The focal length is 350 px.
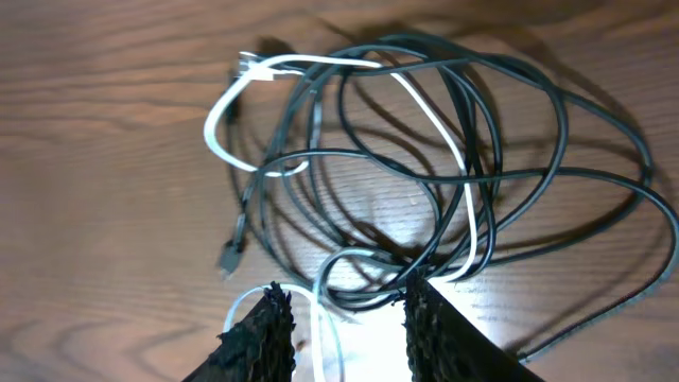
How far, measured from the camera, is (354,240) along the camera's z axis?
0.815 ft

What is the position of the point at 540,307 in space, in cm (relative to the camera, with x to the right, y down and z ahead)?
(13.3, 7.7, 22.2)

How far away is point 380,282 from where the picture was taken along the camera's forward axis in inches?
9.87

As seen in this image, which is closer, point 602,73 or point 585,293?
point 602,73

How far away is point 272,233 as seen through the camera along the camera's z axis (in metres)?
0.267

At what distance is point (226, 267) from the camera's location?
0.281 metres

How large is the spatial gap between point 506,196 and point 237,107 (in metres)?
0.193

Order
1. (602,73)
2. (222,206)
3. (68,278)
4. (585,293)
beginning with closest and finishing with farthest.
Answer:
(602,73), (585,293), (222,206), (68,278)

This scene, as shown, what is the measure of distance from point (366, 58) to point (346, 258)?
0.454ft

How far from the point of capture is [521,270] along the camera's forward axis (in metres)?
0.220

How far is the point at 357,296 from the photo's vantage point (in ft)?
0.842

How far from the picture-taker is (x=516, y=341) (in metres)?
0.232

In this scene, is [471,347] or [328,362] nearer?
[471,347]

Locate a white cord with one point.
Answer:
[211,125]

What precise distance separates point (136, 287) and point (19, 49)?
23.1cm

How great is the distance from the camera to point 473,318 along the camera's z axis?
237 millimetres

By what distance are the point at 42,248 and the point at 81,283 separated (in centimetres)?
5.4

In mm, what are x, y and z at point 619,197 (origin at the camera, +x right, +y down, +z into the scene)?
(162, 5, 195)
